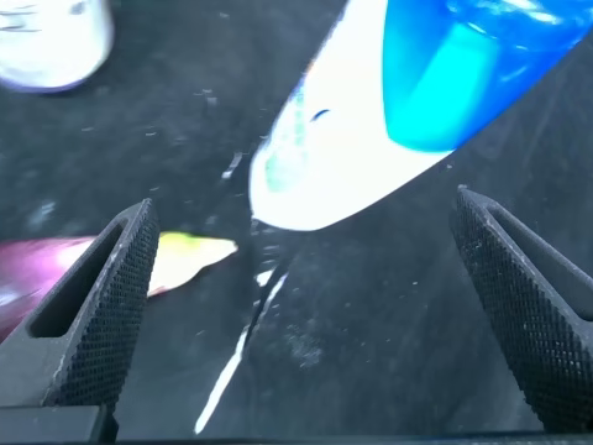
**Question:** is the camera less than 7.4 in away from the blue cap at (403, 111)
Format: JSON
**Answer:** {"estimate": true}

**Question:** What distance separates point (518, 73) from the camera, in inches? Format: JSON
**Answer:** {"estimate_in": 3.0}

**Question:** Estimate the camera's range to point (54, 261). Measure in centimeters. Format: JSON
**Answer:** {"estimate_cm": 15.2}

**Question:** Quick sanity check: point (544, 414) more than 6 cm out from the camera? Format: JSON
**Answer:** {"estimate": true}

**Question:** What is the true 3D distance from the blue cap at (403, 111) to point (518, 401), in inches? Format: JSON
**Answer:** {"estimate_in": 9.0}

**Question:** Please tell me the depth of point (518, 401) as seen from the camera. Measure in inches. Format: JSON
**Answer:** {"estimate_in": 9.6}

